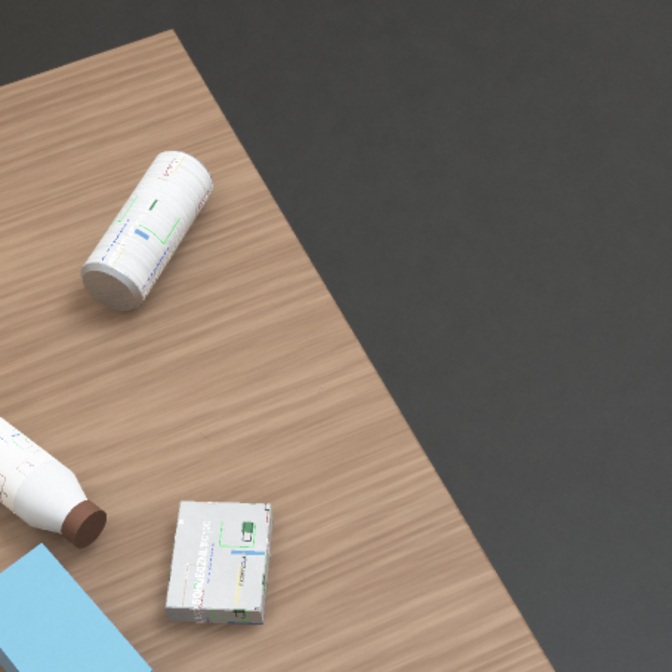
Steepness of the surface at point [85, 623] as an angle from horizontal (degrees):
0°
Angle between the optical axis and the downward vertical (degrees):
38°
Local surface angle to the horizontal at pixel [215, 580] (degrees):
0°
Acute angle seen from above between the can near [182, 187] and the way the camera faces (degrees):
26°
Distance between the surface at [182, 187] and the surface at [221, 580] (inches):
13.1 in
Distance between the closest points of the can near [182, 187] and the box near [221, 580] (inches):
7.1 in
